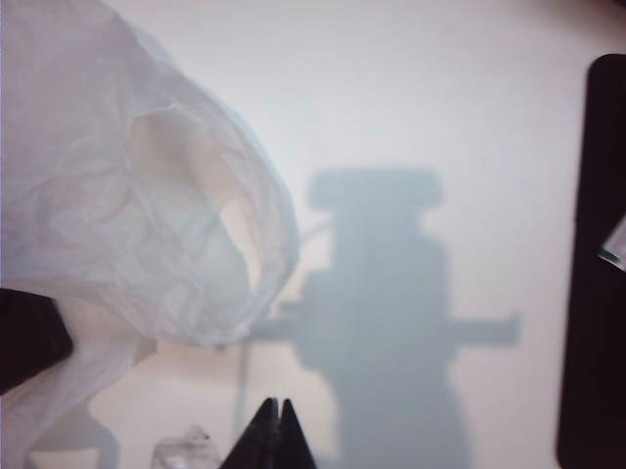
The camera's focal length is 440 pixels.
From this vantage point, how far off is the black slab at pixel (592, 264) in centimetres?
Around 29.4 cm.
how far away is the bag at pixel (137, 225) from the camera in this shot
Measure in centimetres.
Around 31.3 cm.
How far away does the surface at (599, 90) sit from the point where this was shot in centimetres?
Around 30.4 cm.
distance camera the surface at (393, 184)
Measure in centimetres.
Around 30.7 cm.
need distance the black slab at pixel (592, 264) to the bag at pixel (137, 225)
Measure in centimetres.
Around 30.9 cm.
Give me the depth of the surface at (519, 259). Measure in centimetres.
Around 29.8 cm.
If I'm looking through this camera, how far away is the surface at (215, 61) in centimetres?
Around 32.1 cm.
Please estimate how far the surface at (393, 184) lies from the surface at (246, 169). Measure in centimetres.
Around 10.3 cm.
